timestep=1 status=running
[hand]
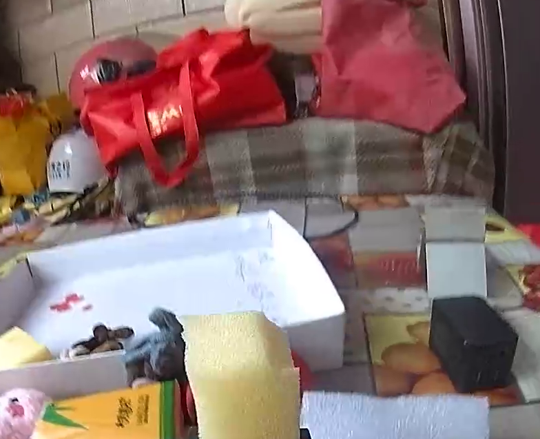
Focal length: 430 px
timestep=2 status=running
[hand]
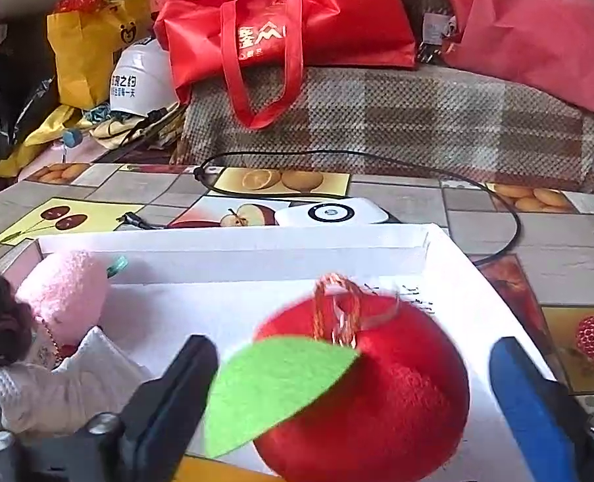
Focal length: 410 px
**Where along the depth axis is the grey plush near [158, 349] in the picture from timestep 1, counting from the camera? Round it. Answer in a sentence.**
The estimated depth of the grey plush near [158, 349] in the picture from timestep 1 from the camera is 21 cm.

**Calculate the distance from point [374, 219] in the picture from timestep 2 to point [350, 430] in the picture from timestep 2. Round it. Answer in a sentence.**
The direct distance between point [374, 219] in the picture from timestep 2 and point [350, 430] in the picture from timestep 2 works out to 27 cm.

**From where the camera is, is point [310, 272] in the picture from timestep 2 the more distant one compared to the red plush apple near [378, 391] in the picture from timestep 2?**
Yes

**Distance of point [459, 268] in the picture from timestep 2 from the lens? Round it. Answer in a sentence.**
The camera sees point [459, 268] in the picture from timestep 2 at a depth of 23 cm.

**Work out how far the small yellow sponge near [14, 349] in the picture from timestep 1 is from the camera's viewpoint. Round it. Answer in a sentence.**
In camera coordinates, the small yellow sponge near [14, 349] in the picture from timestep 1 has a depth of 26 cm.

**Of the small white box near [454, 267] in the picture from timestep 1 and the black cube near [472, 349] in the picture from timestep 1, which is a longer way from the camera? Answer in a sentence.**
Checking the small white box near [454, 267] in the picture from timestep 1 against the black cube near [472, 349] in the picture from timestep 1, the farther from the camera turns out to be the small white box.

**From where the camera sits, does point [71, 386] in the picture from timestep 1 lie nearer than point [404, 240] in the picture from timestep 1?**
Yes

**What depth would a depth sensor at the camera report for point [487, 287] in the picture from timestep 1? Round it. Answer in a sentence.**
Looking through the camera, point [487, 287] in the picture from timestep 1 is about 36 cm away.

